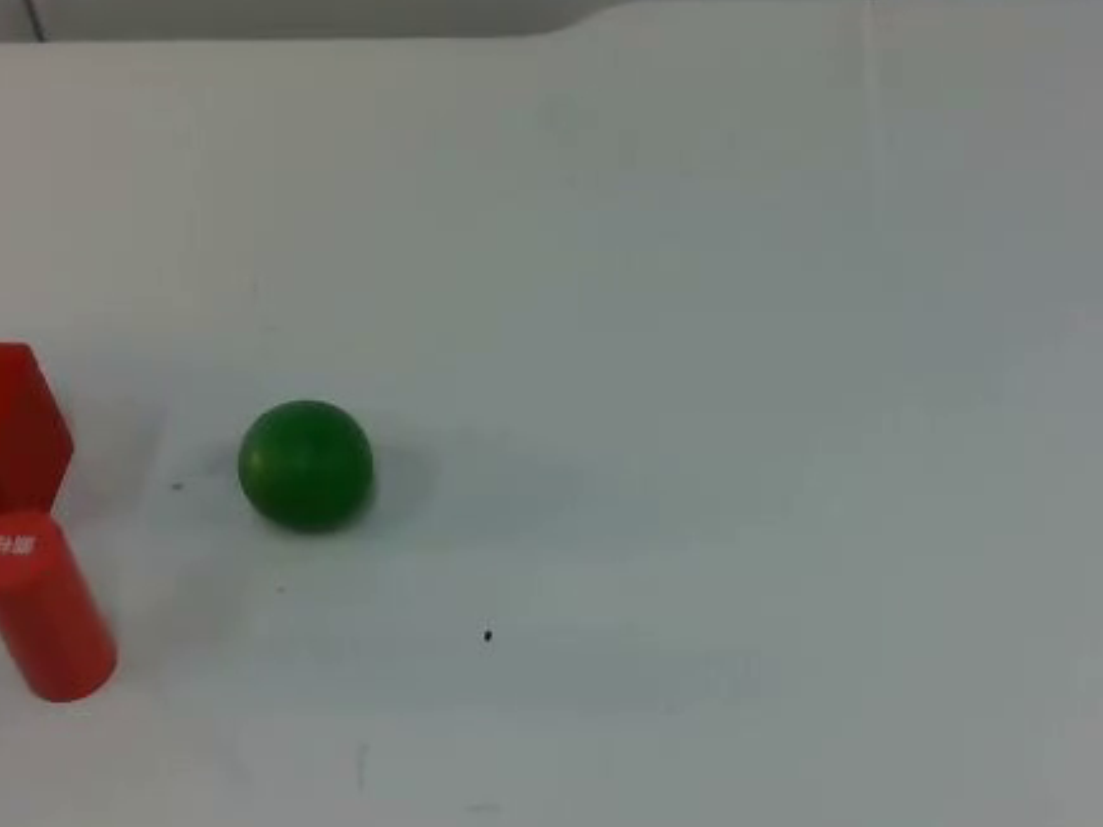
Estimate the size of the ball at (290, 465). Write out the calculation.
Actual span ~ 4.3 cm
Edge pixels: (239, 465), (374, 465)
Span in the image = 374 - 239 = 135 px
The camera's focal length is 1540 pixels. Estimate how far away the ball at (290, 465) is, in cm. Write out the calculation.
Distance = focal length * actual span / span in the image = 1540 * 4.3 / 135 = 49.1 cm
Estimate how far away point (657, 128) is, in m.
0.67
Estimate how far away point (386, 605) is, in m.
0.50
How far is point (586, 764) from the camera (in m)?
0.46
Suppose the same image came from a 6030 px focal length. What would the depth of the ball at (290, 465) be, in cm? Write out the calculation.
Distance = focal length * actual span / span in the image = 6030 * 4.3 / 135 = 192.1 cm
